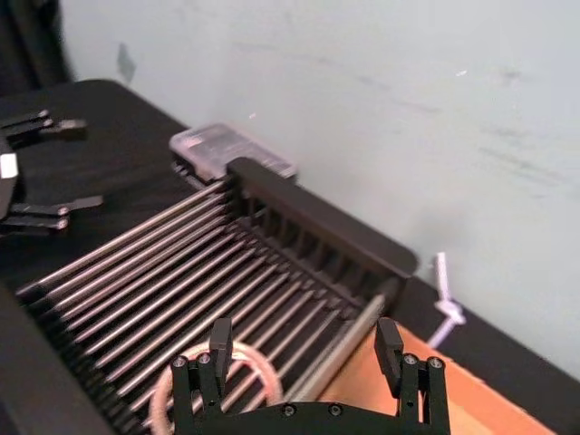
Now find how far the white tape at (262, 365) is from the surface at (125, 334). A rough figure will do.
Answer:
13cm.
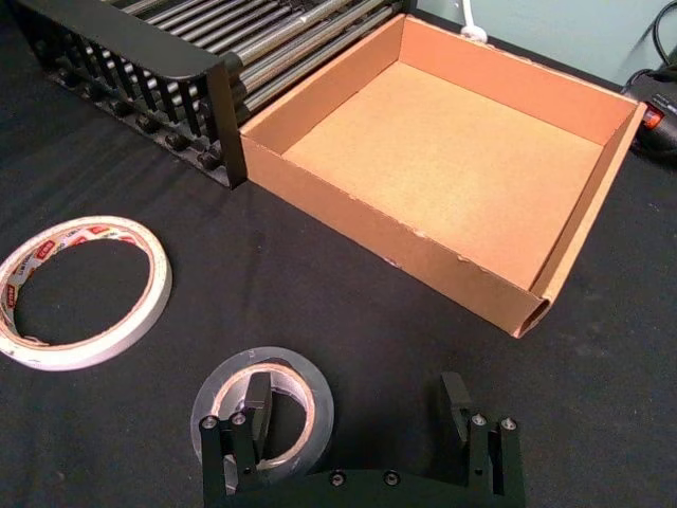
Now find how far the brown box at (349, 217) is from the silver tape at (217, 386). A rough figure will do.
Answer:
12cm.
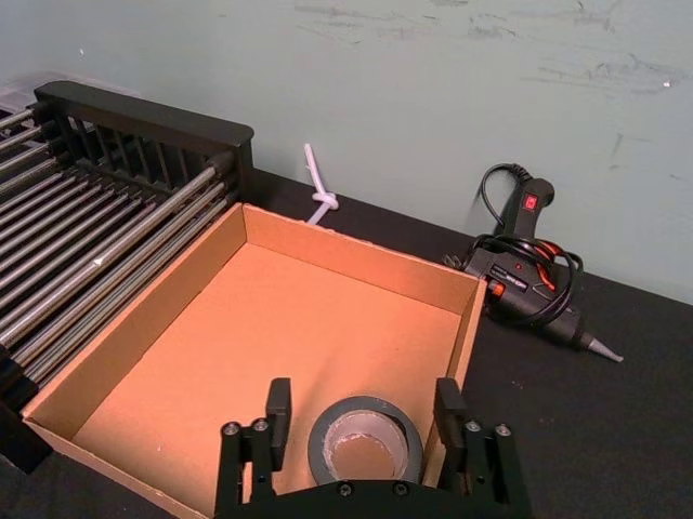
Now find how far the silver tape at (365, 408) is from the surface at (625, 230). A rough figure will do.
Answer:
26cm.
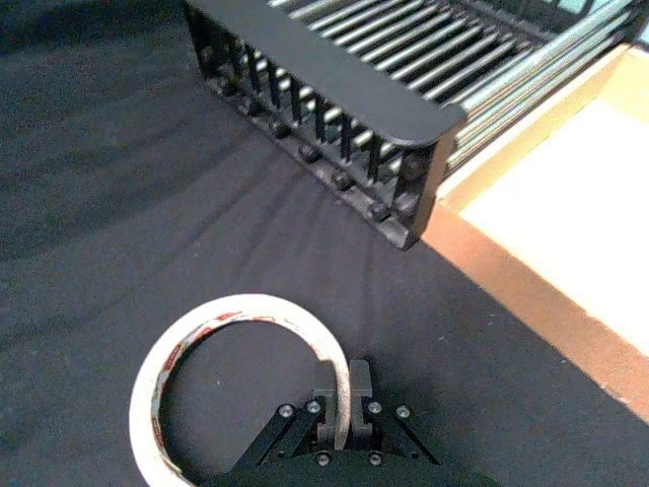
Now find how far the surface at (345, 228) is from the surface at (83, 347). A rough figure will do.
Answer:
15cm.
